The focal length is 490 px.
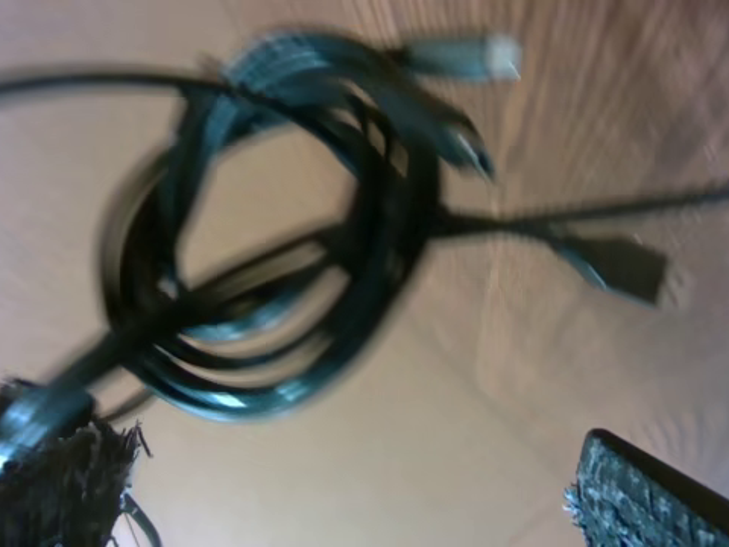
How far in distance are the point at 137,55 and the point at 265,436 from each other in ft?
2.23

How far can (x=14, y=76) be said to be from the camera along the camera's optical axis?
429 millimetres

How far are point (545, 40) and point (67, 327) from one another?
0.71 meters

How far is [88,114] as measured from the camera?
1.618ft

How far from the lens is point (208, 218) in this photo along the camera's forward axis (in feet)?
2.33

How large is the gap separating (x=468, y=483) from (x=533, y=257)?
0.64m

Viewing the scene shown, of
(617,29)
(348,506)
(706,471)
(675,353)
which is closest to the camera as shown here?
(617,29)

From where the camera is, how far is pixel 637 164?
0.19m

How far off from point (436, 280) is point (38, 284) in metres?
0.49

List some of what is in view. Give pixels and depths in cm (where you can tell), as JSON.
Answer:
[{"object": "coil", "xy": [257, 228], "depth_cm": 79.9}, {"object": "plug", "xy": [628, 272]}]

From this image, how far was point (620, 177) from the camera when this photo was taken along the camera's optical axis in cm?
20.5

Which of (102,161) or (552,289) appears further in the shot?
(102,161)

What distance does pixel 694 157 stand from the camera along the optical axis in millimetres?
168

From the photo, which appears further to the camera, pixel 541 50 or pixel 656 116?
pixel 541 50

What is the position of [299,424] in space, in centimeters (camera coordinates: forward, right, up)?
(91.3, -12.0, -28.0)

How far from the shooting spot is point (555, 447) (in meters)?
0.69

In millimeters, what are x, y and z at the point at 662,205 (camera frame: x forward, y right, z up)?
(197, 119, 27)

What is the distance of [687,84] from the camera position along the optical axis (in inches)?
5.99
